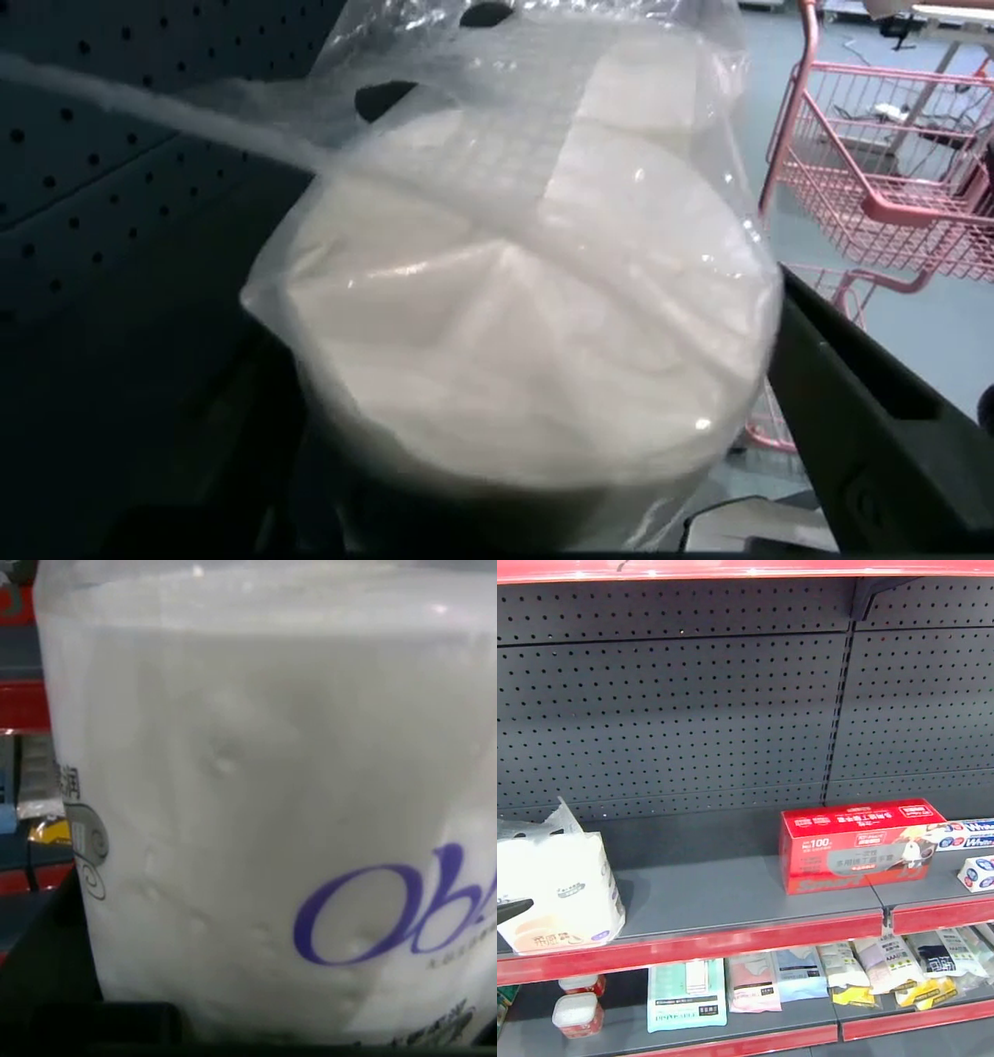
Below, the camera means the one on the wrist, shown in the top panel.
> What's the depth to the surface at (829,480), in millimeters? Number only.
87
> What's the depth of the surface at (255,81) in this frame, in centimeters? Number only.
37.3
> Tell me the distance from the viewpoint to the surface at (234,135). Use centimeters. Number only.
36.0
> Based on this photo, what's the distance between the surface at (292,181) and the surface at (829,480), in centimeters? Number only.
38.5
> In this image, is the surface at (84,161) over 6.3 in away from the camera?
yes
